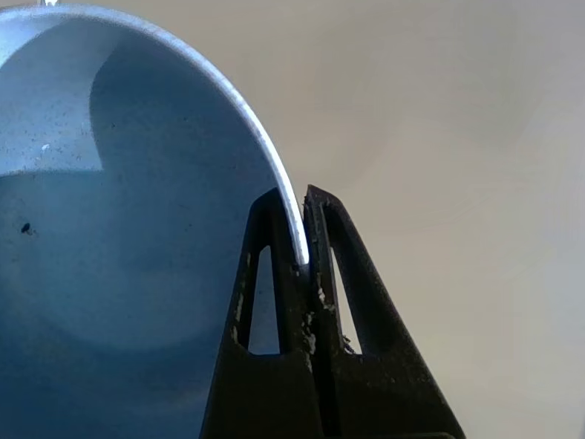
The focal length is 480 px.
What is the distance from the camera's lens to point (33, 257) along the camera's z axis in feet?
0.543

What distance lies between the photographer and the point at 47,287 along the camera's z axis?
0.168 meters

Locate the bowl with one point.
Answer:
(29, 252)

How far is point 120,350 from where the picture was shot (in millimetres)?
172

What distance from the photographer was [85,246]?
0.169 m

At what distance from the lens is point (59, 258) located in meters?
0.168

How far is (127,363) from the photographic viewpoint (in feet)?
0.561
